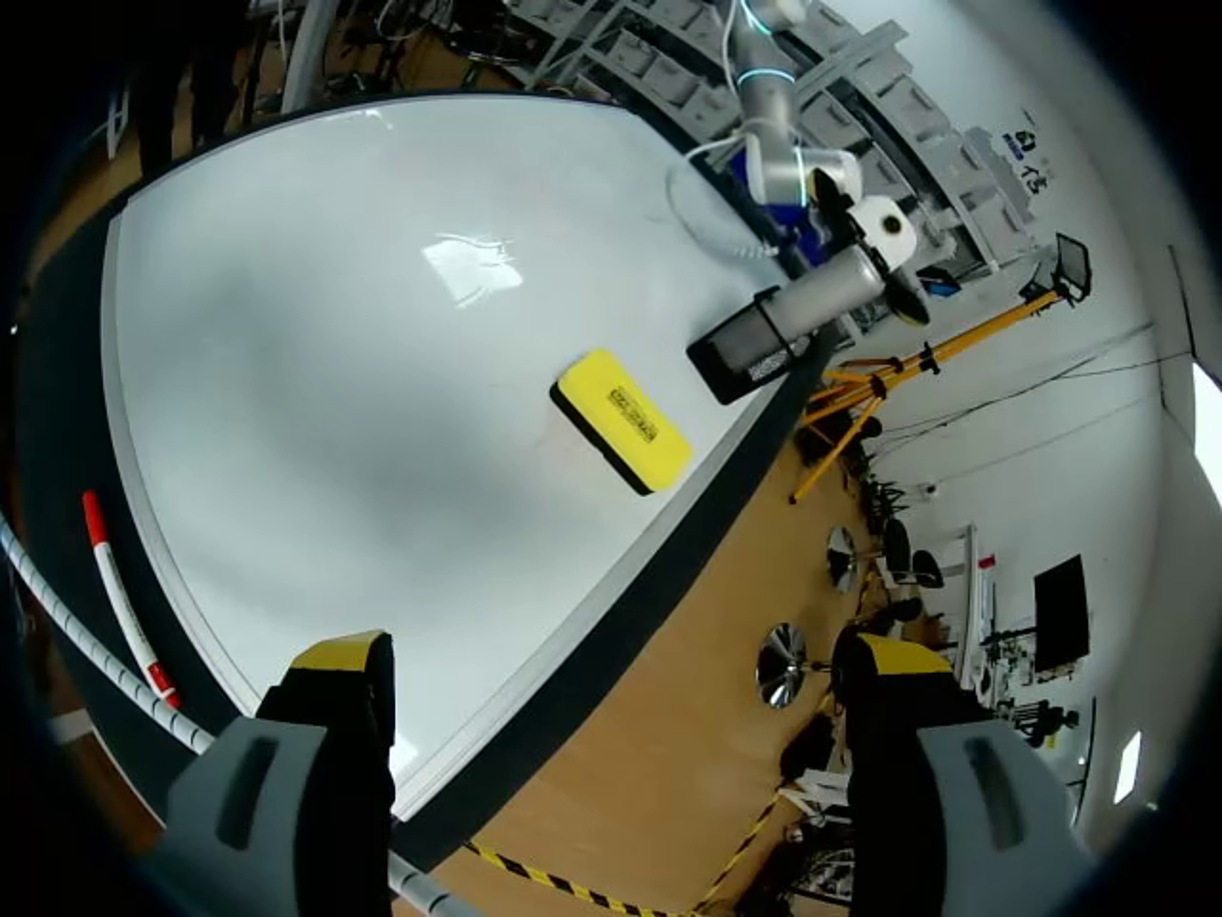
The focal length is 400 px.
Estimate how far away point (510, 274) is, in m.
0.297
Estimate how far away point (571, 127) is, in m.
0.438
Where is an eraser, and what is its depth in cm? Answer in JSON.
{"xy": [623, 419], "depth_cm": 28.2}
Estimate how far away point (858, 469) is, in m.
2.296
